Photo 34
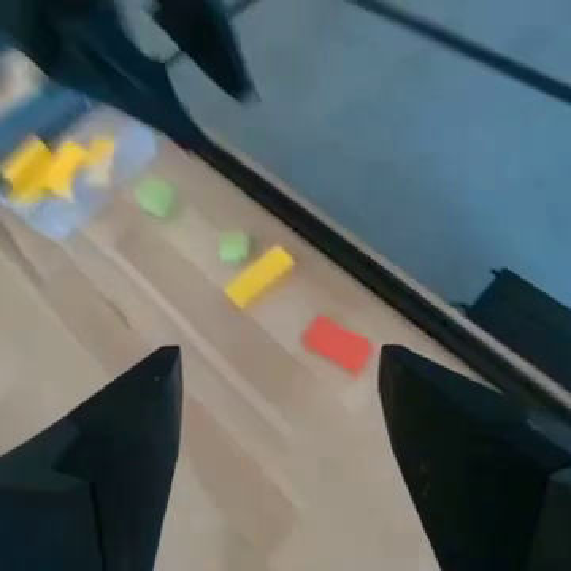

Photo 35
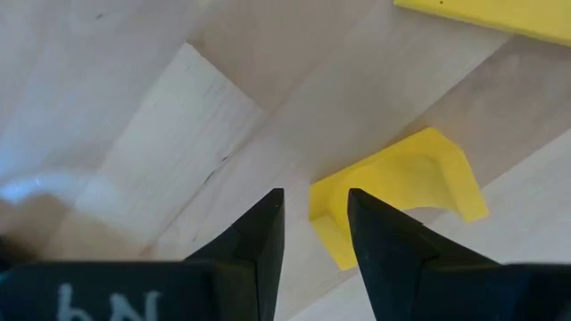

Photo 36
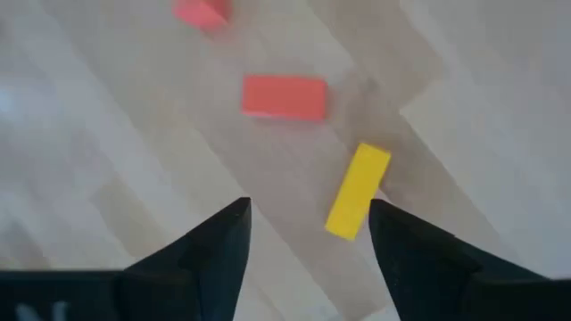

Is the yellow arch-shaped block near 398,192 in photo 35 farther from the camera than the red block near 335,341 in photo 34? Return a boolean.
False
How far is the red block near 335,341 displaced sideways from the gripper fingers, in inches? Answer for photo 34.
Right 3.1 inches
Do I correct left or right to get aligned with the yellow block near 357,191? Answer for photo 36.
Right
